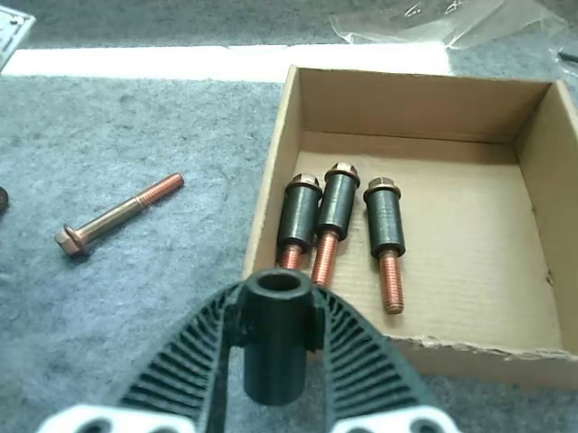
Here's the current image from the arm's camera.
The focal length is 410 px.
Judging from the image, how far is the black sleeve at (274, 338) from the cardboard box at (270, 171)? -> 3.6 inches
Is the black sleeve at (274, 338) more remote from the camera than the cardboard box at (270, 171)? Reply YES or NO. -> NO
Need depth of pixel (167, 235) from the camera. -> 9.0 inches
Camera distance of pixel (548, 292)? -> 8.1 inches
